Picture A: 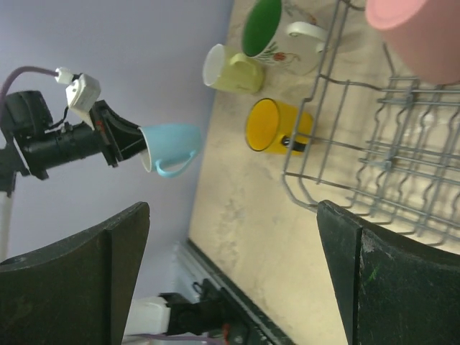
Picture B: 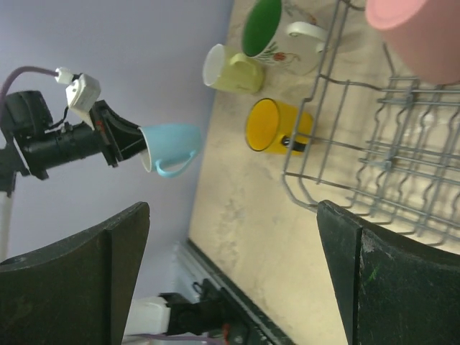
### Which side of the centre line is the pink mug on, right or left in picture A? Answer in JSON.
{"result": "right"}

